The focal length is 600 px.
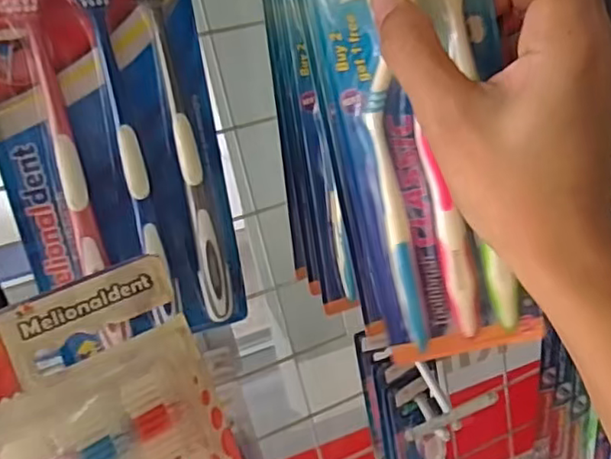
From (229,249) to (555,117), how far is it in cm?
18.6

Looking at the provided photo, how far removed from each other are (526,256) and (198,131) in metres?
0.16

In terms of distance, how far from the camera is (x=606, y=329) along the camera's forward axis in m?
0.20

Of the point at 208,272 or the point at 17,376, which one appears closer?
the point at 17,376

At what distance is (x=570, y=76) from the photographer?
0.571 ft

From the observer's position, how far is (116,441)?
21.3 centimetres

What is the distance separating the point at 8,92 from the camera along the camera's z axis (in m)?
0.26

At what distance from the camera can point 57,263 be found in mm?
290

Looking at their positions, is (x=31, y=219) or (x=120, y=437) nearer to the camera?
(x=120, y=437)

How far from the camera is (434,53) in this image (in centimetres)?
19.2

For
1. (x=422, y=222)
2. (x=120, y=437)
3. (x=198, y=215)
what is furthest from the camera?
(x=198, y=215)

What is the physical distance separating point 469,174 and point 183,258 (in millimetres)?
155

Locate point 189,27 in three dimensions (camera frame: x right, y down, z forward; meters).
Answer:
(-0.051, -0.090, 0.270)

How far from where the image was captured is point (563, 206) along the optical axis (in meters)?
0.19

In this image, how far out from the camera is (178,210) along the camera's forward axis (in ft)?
0.95

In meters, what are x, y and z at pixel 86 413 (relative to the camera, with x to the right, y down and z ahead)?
(-0.068, 0.057, 0.216)

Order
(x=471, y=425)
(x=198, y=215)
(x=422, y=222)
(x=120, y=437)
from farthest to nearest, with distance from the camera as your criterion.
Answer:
(x=471, y=425), (x=198, y=215), (x=422, y=222), (x=120, y=437)

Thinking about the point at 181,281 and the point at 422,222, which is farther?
the point at 181,281

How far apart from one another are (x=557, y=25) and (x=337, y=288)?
0.658ft

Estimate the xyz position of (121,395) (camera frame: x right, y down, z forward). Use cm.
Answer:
(-5.9, 5.3, 22.1)

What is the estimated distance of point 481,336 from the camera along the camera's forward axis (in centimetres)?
27.4

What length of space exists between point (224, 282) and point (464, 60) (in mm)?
159
